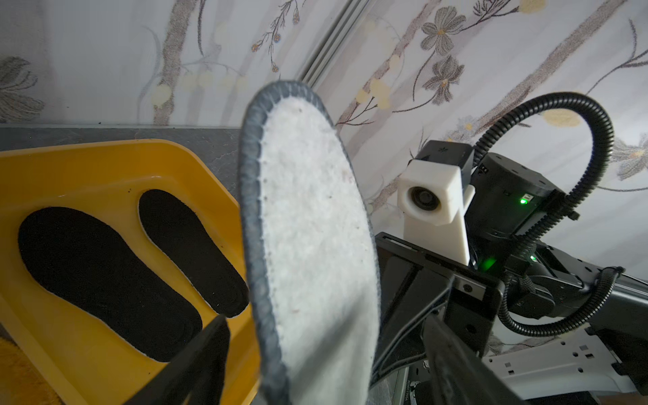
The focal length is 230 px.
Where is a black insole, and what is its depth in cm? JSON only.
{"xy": [174, 228], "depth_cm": 35.1}
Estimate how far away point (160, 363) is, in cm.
25.7
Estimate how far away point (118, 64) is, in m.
0.370
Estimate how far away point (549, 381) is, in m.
0.334
